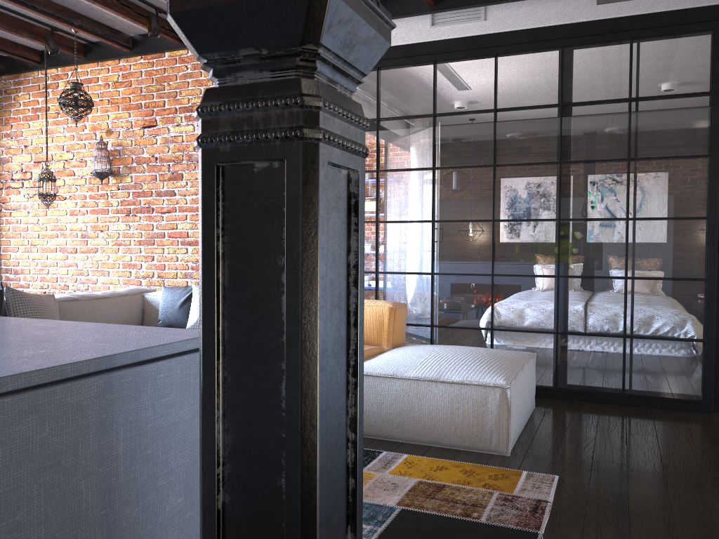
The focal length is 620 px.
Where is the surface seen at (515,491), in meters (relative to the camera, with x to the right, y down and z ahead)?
(0.63, 0.88, 2.52)

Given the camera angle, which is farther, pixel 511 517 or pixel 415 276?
pixel 415 276

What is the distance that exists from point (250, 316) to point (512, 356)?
313cm

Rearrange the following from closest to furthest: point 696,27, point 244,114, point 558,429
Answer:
point 244,114
point 558,429
point 696,27

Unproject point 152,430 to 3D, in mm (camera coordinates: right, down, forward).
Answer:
(-298, 227, 898)

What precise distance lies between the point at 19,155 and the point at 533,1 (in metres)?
4.64

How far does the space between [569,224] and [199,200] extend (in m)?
3.74

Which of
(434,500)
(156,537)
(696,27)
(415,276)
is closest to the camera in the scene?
(156,537)

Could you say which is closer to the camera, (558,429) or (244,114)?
(244,114)

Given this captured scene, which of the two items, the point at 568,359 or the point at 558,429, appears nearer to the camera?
the point at 558,429

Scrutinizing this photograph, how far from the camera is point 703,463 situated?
2.89m

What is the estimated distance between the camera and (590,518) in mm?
2291

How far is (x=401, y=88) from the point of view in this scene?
14.7 feet

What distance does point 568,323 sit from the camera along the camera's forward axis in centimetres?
410

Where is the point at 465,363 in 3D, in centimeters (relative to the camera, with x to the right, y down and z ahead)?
(56, 48, 327)

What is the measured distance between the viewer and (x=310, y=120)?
64 cm

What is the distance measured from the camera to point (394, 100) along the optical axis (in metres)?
4.52

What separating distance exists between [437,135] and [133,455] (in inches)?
151

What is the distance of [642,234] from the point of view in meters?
3.92

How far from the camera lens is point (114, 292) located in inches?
183

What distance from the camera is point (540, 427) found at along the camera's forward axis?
3.46 metres

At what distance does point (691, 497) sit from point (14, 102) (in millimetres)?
6069

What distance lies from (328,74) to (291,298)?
0.81 ft
